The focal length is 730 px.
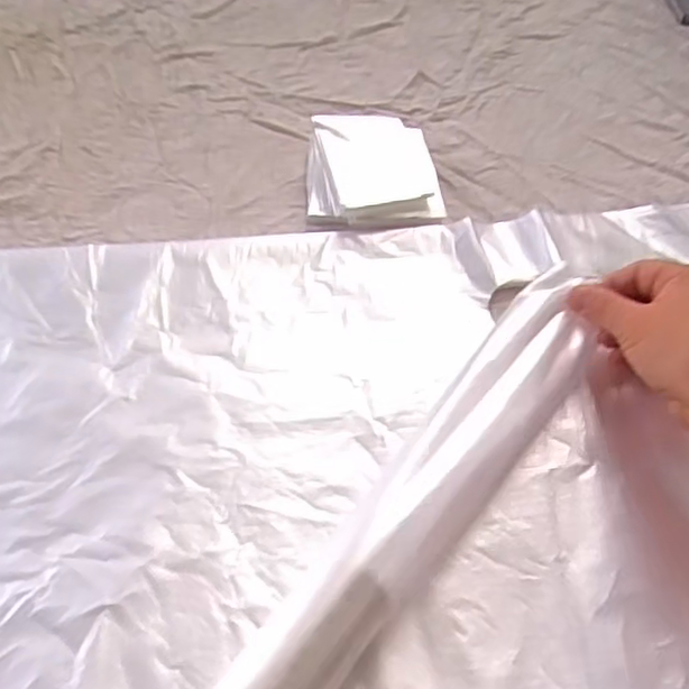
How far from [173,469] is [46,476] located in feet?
0.21

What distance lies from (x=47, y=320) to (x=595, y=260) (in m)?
0.34

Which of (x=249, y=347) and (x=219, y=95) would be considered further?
(x=219, y=95)

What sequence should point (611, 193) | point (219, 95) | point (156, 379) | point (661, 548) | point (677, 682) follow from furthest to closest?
point (219, 95)
point (611, 193)
point (156, 379)
point (661, 548)
point (677, 682)

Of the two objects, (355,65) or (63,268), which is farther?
(355,65)

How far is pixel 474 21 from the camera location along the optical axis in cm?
63.0

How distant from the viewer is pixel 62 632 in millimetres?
330

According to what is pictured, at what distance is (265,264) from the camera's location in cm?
46.1

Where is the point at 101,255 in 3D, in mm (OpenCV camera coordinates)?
(-152, -56, 455)

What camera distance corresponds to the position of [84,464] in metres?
0.38

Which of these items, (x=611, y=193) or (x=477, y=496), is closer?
(x=477, y=496)

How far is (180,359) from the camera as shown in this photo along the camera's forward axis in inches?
16.39

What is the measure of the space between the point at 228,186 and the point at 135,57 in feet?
0.56

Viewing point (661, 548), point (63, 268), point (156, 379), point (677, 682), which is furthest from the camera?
point (63, 268)

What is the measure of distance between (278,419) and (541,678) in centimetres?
18.1

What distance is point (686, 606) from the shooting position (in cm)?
34.4

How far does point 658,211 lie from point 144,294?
13.48 inches

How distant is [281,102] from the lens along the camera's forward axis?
0.57m

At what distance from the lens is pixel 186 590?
345 mm

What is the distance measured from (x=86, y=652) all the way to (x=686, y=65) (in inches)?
23.86

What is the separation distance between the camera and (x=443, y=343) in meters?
0.43

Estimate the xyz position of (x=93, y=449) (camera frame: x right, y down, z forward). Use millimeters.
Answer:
(-132, 55, 383)

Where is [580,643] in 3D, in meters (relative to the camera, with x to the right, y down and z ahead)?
(0.109, 0.138, 0.335)
